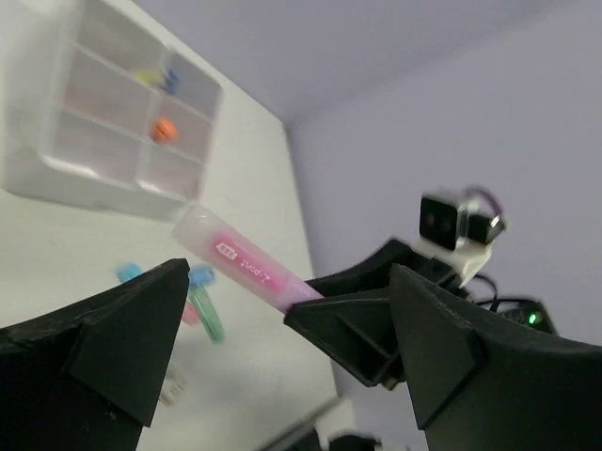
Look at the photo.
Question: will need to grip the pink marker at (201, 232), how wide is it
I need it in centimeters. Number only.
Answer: 2.4

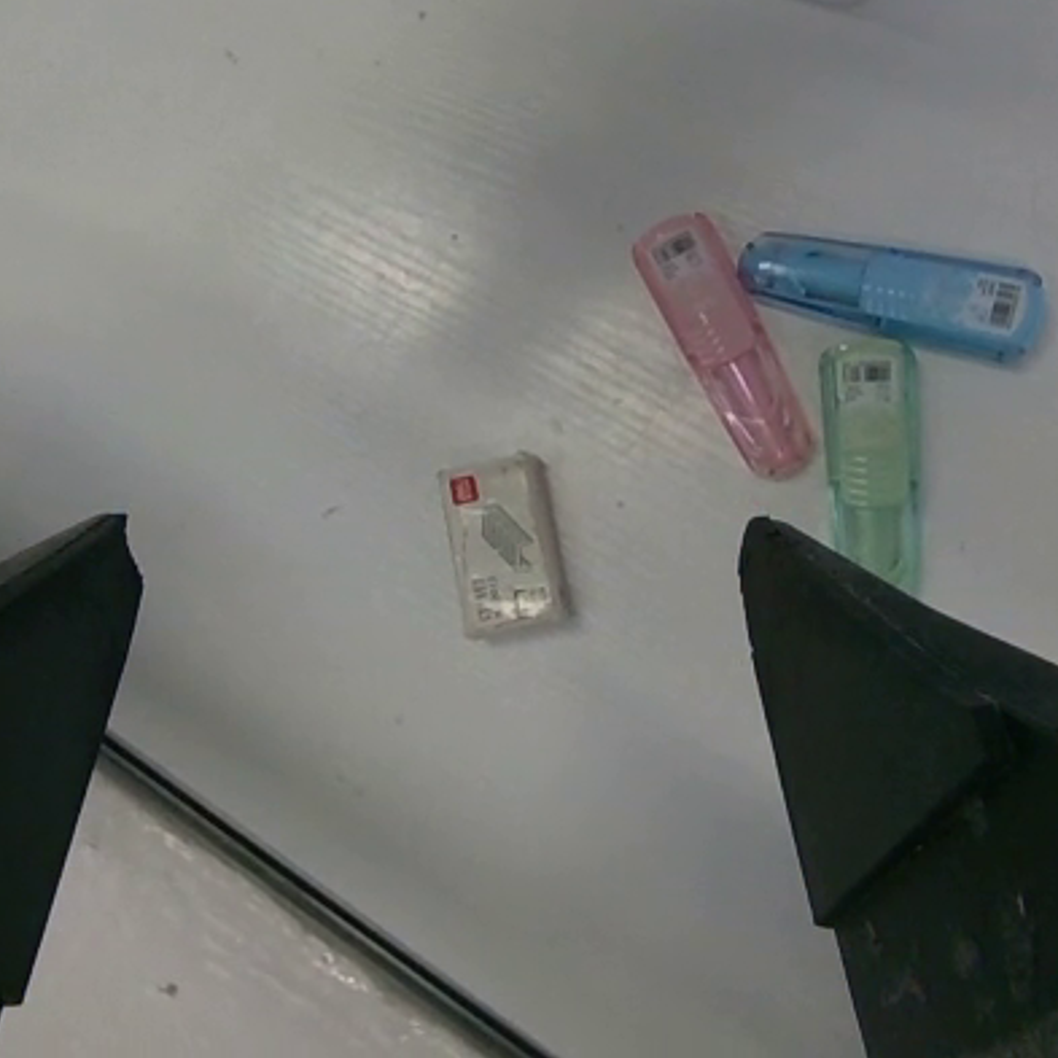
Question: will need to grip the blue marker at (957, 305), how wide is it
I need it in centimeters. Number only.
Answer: 2.4

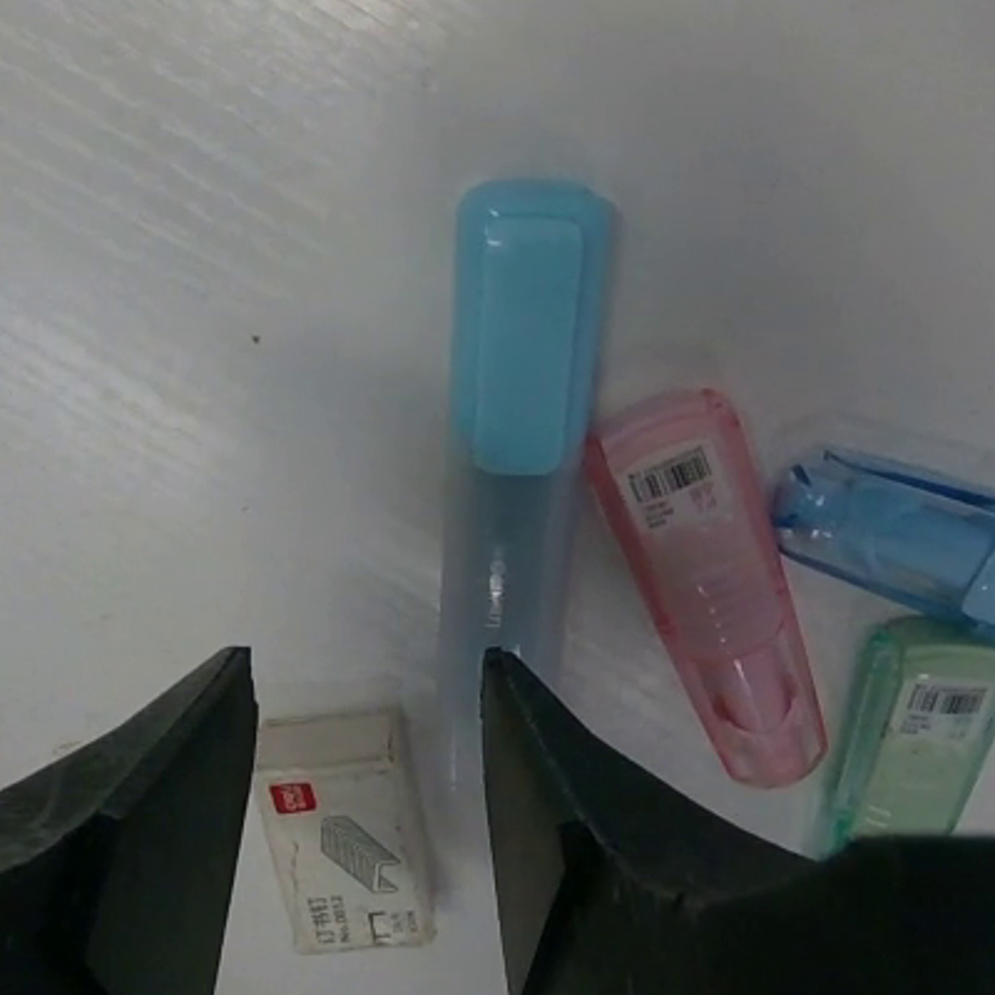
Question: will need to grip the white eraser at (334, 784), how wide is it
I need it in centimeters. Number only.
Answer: 3.2

